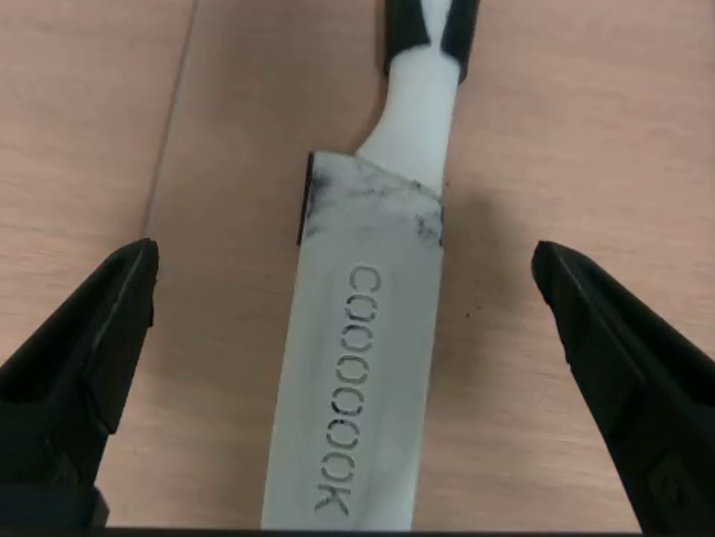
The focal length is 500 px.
Between point (x=95, y=179) and point (x=488, y=107), which is further from where the shot was taken? Answer in a sentence.
Answer: Ranking point (x=488, y=107) and point (x=95, y=179) by depth, the farther comes out as point (x=488, y=107).
Please tell me whether point (x=427, y=153) or point (x=639, y=177) is farther from the camera. Answer in a sentence.
Answer: Between point (x=639, y=177) and point (x=427, y=153), the one that lies farther from the camera is point (x=639, y=177).
how far away is point (x=569, y=61) from the camera in this shot
No need to be exact. Answer in a sentence.
Answer: Measured from the camera, point (x=569, y=61) is 190 millimetres away.
how far away is point (x=569, y=61) from point (x=558, y=487)
No need to be exact. Answer in a sentence.
Answer: The distance separating point (x=558, y=487) and point (x=569, y=61) is roughly 146 millimetres.
Looking at this photo, what's the depth of point (x=558, y=487)? No need to be exact. Answer in a sentence.
Answer: Relative to the camera, point (x=558, y=487) sits at a depth of 150 millimetres.
What depth would a depth sensor at the camera report for point (x=19, y=26)? No need to be exact. Answer in a sentence.
Answer: In this image, the depth of point (x=19, y=26) is roughly 163 millimetres.
